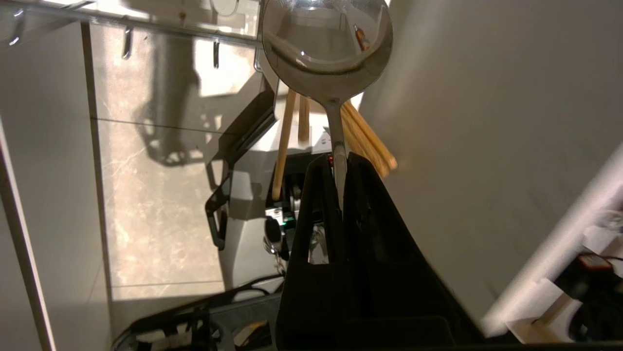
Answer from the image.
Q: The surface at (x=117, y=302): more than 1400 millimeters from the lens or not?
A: no
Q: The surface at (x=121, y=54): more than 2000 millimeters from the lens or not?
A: no
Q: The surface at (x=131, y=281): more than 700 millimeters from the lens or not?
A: yes
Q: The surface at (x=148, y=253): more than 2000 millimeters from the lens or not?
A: no
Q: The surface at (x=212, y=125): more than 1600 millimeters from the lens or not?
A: no
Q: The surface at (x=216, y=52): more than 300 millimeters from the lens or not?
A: yes
